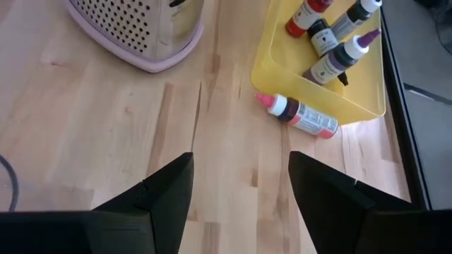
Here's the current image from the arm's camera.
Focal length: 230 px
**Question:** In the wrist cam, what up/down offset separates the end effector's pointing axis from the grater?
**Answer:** For the arm to point straight at the grater, its up/down shift in the gripper's own frame is 2.5 inches up.

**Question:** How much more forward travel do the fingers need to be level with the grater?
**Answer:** The fingertips would draw even with the grater after a forward move of 5.7 inches.

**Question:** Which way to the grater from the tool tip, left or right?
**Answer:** The grater lies to the gripper's left.

